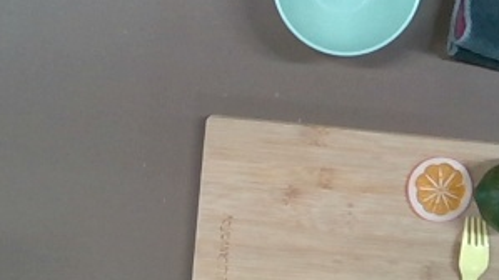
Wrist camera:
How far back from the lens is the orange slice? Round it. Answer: 57 centimetres.
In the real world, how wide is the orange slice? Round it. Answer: 6 centimetres.
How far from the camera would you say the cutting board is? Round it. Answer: 59 centimetres.
